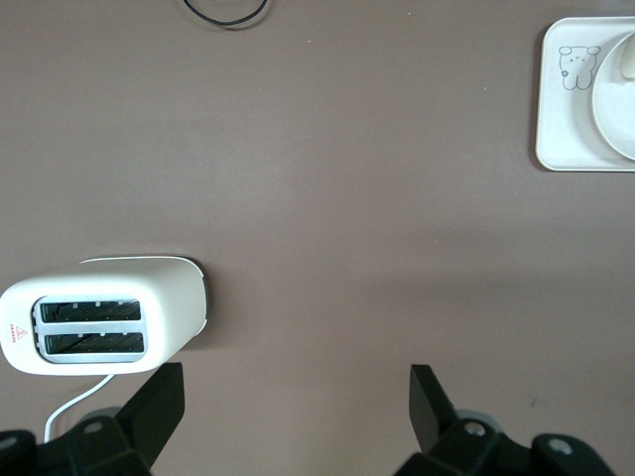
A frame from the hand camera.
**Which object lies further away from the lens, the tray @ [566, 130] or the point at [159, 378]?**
It's the tray @ [566, 130].

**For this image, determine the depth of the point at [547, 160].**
It's 59 centimeters away.

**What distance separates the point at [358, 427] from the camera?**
Estimated at 65 centimeters.

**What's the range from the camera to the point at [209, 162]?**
Approximately 61 centimeters.

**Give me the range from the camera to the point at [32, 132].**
Somewhere near 61 centimeters.

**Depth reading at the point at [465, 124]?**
Roughly 59 centimeters.

